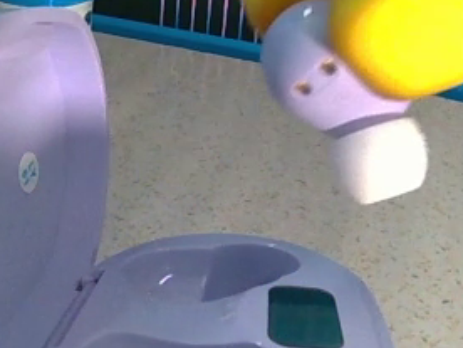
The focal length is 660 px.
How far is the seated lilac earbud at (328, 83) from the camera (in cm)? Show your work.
True size ~ 2.6 cm
Edges: (279, 18), (410, 190)
Size in the image = sqrt((410 - 279)**2 + (190 - 18)**2) = 216 px
Distance from the camera = focal length * true size / size in the image = 660 * 2.6 / 216 = 7.9 cm
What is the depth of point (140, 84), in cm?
56.9
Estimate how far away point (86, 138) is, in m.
0.093
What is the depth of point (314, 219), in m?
0.407
